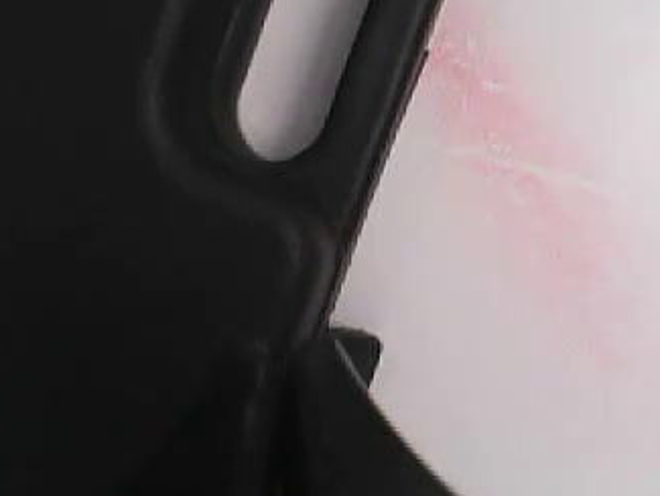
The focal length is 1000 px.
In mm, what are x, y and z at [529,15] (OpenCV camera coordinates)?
(47, -55, 239)

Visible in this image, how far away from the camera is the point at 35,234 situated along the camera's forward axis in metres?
0.200

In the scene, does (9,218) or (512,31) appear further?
(512,31)

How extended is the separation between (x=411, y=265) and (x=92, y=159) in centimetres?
8.7

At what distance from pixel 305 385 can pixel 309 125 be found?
15.2 centimetres

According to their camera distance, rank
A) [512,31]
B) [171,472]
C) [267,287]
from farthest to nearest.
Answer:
[512,31] → [267,287] → [171,472]

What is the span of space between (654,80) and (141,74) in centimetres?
12.0

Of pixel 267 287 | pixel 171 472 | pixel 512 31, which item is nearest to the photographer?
pixel 171 472

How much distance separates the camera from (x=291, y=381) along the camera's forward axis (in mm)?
104

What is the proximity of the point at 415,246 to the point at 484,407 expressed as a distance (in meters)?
0.042

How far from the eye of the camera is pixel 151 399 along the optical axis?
19.9 cm

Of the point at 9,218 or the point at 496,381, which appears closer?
the point at 9,218

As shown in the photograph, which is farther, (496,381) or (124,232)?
(496,381)

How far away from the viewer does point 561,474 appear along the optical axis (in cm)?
24.7

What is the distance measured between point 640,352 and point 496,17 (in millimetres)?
86

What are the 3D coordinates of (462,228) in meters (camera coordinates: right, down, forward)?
(0.032, -0.005, 0.246)

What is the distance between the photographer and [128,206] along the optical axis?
0.647 feet

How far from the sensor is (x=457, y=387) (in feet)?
0.818

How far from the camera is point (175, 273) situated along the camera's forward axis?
0.646 ft

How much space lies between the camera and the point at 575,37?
23.8 cm

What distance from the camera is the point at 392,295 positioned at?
25.0 cm

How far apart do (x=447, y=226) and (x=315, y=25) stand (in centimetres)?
6.0

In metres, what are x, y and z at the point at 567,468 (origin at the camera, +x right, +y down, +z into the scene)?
(0.056, 0.052, 0.247)
